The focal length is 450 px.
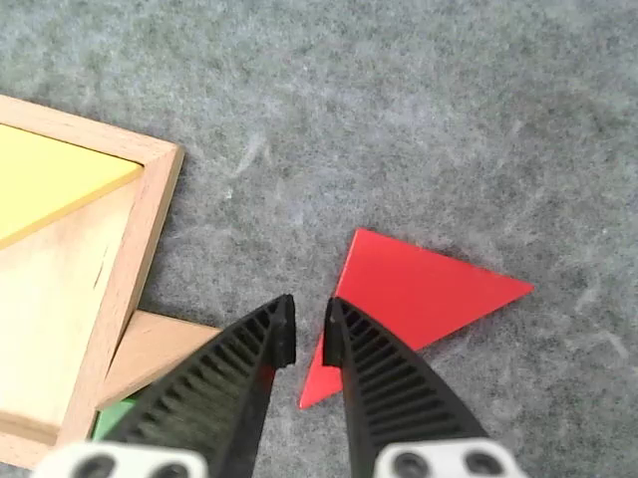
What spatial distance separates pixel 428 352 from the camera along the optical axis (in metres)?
0.168

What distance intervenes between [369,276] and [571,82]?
113mm

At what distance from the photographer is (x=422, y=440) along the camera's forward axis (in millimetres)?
77

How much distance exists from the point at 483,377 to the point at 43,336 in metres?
0.162

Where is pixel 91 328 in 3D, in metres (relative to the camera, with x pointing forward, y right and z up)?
(0.164, -0.086, -0.032)

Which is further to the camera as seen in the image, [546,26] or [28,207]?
[546,26]

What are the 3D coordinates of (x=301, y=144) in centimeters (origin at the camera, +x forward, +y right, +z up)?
(17.5, -1.0, 3.7)

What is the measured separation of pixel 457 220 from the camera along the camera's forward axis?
0.566ft

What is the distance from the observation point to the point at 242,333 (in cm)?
11.9

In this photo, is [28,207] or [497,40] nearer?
[28,207]

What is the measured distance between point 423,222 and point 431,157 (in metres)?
0.026

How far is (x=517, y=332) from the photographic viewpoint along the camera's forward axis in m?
0.169

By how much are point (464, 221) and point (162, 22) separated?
5.61 inches

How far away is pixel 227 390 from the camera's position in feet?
0.313

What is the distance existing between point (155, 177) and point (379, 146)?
0.278ft

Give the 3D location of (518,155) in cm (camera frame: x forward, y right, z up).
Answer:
(17.6, 7.5, 3.3)

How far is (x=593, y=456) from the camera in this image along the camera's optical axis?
0.165 meters

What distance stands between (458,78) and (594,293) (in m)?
0.098

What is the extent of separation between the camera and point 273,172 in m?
0.174

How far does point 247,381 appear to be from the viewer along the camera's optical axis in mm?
98
